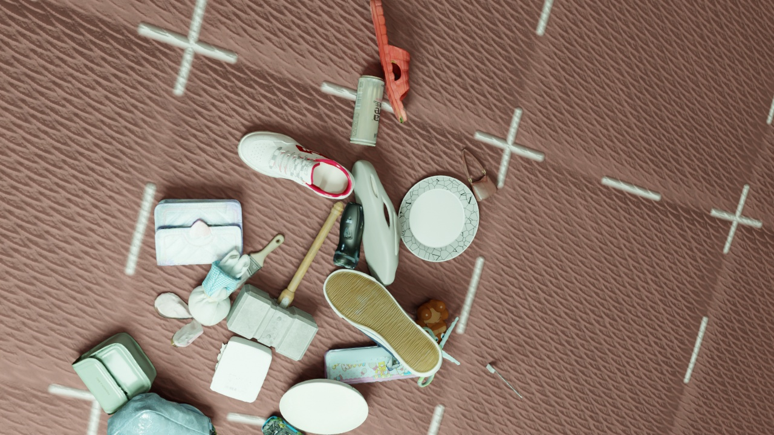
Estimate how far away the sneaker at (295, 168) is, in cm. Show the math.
Opposite edges: (239, 141), (354, 184)
Actual span parallel to the image plane ≈ 23.8 cm
Span in the image = √((354 − 239)² + (184 − 141)²) = 123 px
Focal length ≈ 550 px
Distance from the camera = focal length × actual span ÷ span in the image = 550 × 23.8 ÷ 123 = 106.4 cm
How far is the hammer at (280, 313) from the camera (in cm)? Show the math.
Opposite edges: (337, 201), (269, 347)
Actual span parallel to the image plane ≈ 32.4 cm
Span in the image = √((337 − 269)² + (347 − 201)²) = 161 px
Distance from the camera = focal length × actual span ÷ span in the image = 550 × 32.4 ÷ 161 = 110.7 cm
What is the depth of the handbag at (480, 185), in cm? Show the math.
Opposite edges: (463, 148), (488, 197)
Actual span parallel to the image plane ≈ 12.3 cm
Span in the image = √((488 − 463)² + (197 − 148)²) = 55 px
Distance from the camera = focal length × actual span ÷ span in the image = 550 × 12.3 ÷ 55 = 123.0 cm
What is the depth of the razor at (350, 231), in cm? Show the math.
Opposite edges: (356, 203), (344, 267)
Actual span parallel to the image plane ≈ 13.5 cm
Span in the image = √((356 − 344)² + (267 − 203)²) = 65 px
Distance from the camera = focal length × actual span ÷ span in the image = 550 × 13.5 ÷ 65 = 114.2 cm
